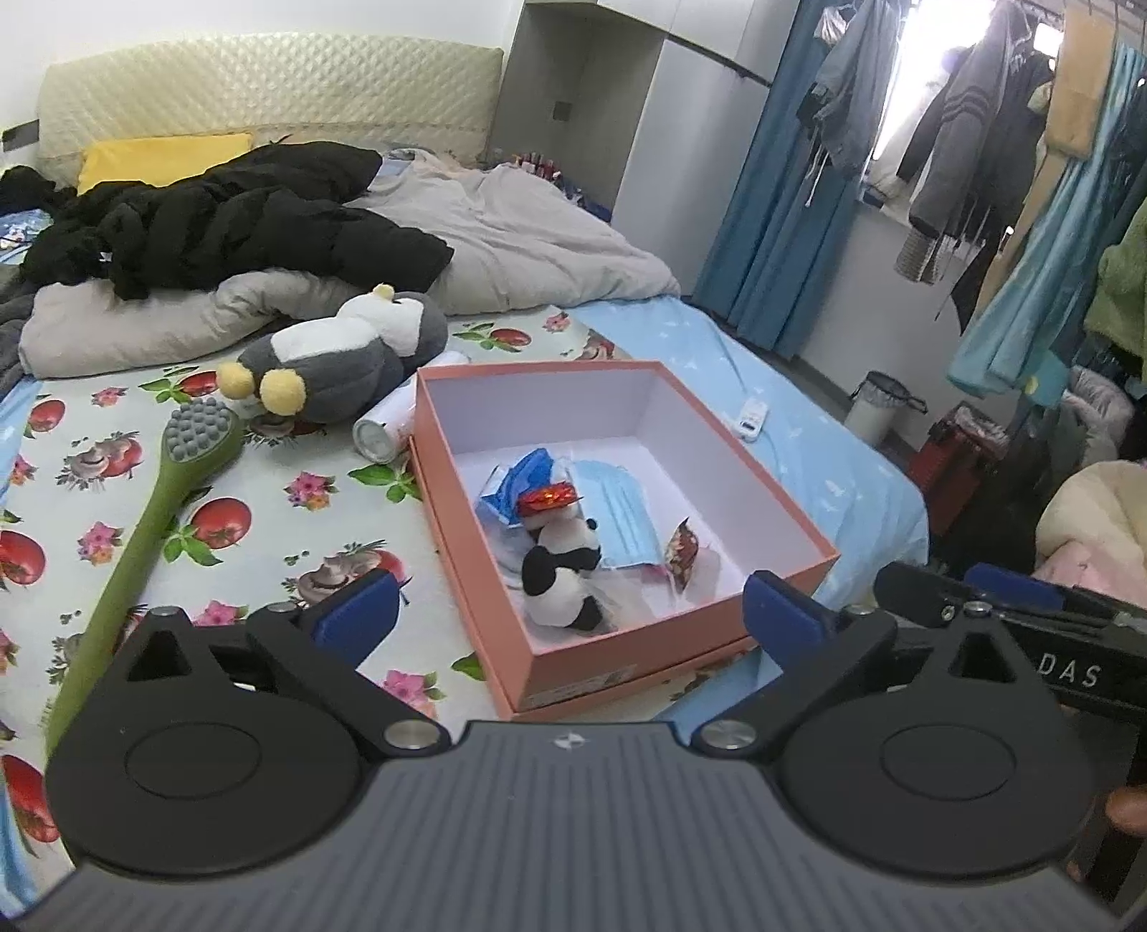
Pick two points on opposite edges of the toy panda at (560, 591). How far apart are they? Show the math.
Real size ≈ 5.5 cm
Edge pixels: (536, 623), (576, 572)
Size in pixels = √((576 − 536)² + (623 − 572)²) = 65 px
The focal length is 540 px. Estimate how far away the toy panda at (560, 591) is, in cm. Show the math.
Distance from the camera = focal length × real size ÷ size in pixels = 540 × 5.5 ÷ 65 = 45.7 cm
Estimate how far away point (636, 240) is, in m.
2.259
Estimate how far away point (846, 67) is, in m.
1.094
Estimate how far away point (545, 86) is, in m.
1.945
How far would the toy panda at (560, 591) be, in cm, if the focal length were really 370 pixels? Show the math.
Distance from the camera = focal length × real size ÷ size in pixels = 370 × 5.5 ÷ 65 = 31.3 cm
